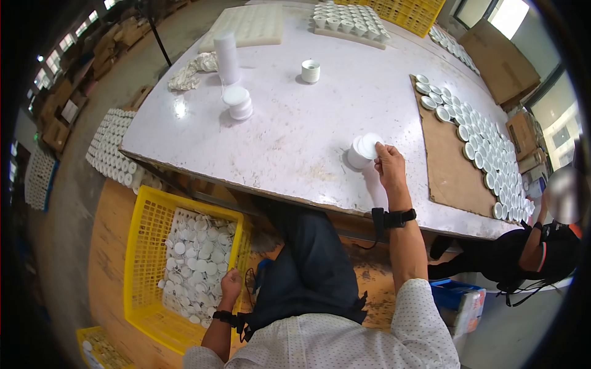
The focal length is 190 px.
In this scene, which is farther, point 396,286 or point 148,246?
point 148,246

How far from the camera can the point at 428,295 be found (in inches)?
9.15

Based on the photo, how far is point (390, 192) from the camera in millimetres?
391

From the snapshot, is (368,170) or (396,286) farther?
(368,170)

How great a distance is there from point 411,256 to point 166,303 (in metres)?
1.33

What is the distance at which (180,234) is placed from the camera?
94.2 cm

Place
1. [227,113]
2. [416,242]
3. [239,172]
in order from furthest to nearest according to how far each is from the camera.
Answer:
[227,113] > [239,172] > [416,242]

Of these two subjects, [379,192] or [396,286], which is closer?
[396,286]

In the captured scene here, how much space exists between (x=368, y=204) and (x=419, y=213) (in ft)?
0.56

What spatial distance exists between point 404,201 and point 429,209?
193 millimetres

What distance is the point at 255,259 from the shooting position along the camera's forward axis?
3.495ft

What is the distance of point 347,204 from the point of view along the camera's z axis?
448mm

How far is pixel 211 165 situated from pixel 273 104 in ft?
0.83

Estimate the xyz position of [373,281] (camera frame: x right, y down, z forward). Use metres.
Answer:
(0.506, 0.691, 1.102)

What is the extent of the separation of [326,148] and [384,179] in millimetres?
174

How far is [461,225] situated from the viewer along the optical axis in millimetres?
457

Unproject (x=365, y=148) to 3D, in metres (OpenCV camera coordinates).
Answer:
(0.156, -0.079, 0.429)

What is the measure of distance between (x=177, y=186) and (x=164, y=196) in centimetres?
31.6

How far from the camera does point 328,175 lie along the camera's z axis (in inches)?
18.33

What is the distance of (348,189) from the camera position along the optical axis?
1.507 feet

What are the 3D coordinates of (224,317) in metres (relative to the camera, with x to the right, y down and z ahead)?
(-0.202, 0.368, 0.383)

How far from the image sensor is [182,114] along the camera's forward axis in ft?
1.61

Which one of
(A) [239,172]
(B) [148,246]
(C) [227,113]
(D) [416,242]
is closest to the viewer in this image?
(D) [416,242]
